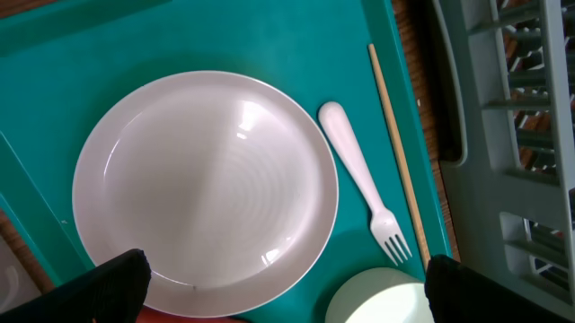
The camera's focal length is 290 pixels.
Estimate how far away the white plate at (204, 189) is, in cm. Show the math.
Real size ≈ 18.5 cm
Opposite edges: (108, 112), (304, 272)
Size in pixels = √((304 - 108)² + (272 - 112)²) = 253 px
Distance from the camera = focal length × real size / size in pixels = 290 × 18.5 / 253 = 21.2 cm
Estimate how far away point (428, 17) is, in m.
0.230
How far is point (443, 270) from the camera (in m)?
0.086
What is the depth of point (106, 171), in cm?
20.4
